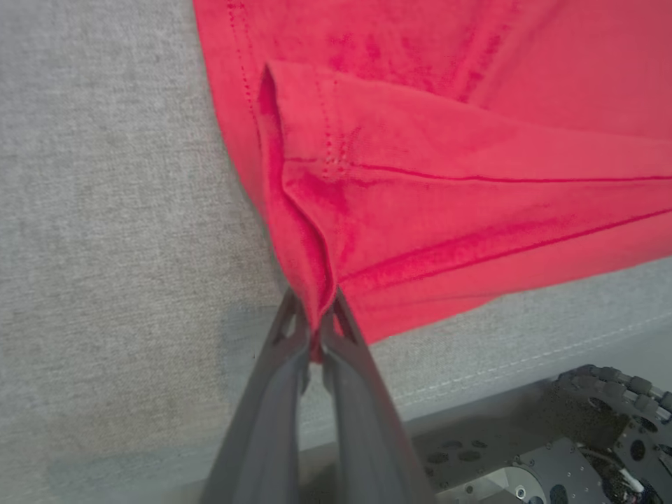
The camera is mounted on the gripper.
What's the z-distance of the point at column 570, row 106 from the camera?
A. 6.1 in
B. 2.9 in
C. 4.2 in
A
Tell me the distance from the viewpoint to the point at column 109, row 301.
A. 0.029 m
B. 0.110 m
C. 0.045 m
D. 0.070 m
B
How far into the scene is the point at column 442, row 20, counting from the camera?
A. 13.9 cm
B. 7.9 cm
A
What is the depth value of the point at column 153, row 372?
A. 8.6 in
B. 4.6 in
B
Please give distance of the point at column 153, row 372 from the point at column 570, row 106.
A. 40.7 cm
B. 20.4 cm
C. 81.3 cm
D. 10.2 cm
B
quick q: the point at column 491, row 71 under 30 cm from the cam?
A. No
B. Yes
B
